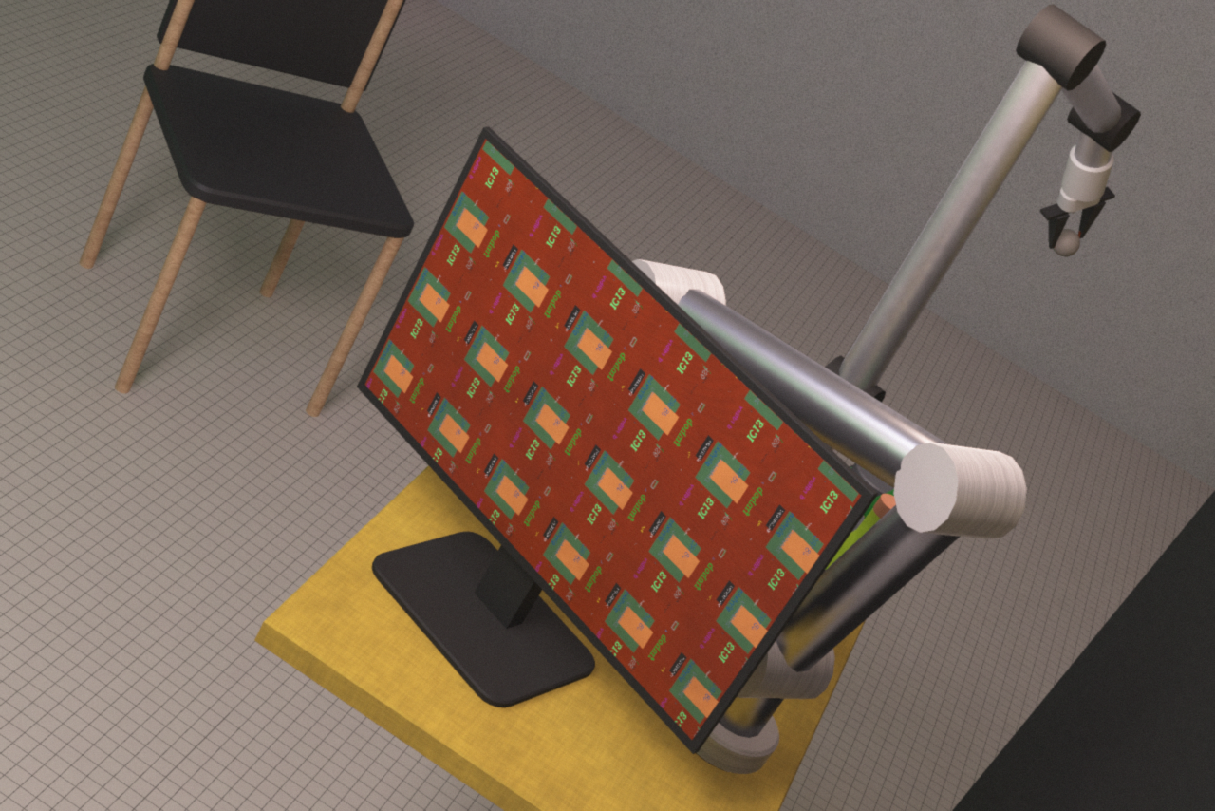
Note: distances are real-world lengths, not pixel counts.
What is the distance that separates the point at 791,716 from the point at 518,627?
13.23 inches

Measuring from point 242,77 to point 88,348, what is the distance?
4.373ft

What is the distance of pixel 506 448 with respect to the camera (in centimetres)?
186.3

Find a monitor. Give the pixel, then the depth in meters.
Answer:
(593, 463), 1.792 meters

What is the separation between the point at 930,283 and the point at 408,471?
1.619 m

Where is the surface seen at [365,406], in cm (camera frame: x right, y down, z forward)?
(-48.1, 0.3, 365.6)

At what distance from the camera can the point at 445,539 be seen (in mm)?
1984

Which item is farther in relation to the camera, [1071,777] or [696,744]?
[1071,777]

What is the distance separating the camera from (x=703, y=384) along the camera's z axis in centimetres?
169.5

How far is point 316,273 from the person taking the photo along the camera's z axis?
396.5 centimetres

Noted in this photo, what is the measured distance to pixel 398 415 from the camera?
6.417ft

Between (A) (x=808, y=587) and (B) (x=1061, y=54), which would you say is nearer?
(A) (x=808, y=587)

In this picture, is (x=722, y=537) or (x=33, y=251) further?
(x=33, y=251)

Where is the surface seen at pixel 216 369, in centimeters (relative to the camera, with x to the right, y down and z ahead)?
(-74.9, -6.8, 352.6)

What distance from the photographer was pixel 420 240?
4291 mm

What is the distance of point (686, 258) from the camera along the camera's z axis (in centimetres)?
487.4

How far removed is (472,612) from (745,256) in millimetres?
3253

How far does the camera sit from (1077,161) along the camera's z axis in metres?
2.492
